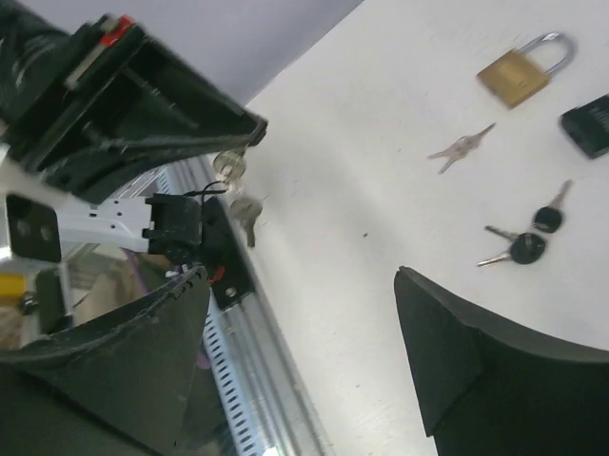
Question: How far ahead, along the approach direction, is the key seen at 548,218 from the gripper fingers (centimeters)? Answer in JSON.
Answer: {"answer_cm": 17.5}

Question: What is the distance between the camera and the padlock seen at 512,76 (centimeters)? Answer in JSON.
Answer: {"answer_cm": 44.5}

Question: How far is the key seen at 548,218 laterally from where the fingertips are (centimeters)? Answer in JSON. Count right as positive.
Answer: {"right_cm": 25.7}

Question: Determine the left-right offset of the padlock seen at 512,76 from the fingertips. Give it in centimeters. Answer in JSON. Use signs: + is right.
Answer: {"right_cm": 25.1}

